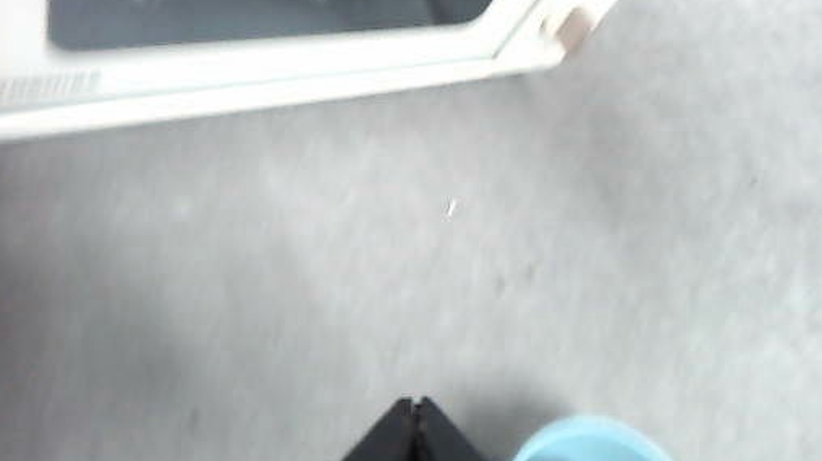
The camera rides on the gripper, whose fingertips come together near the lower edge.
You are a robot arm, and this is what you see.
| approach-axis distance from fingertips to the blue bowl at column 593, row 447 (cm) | 20.8 |
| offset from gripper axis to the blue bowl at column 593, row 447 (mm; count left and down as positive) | (-88, 138) |
